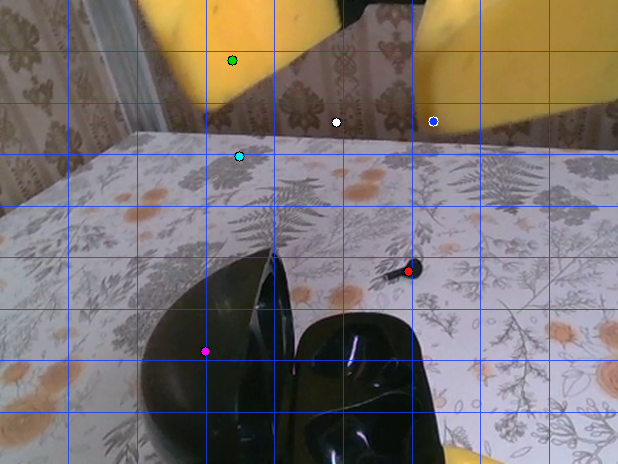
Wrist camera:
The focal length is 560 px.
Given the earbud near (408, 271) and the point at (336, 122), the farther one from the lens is the point at (336, 122).
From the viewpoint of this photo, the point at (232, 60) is 10 cm away.
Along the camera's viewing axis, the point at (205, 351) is 7 cm out.
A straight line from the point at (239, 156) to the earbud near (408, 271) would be 34 cm long.
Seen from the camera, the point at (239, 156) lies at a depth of 72 cm.
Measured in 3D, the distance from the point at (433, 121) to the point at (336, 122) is 71 cm.
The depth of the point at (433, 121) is 8 cm.
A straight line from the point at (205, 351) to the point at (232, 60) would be 5 cm long.
